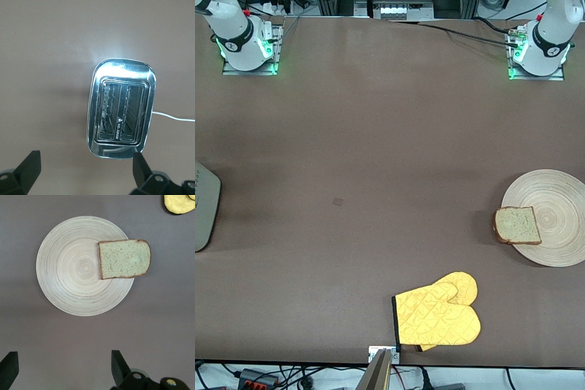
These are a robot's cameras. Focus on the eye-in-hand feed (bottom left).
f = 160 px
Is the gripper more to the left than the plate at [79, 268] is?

Yes.

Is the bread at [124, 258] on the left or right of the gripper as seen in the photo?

Right.

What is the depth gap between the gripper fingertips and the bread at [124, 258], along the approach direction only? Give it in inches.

11.9 inches.

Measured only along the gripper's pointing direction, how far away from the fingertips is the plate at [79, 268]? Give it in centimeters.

35.4 centimeters.

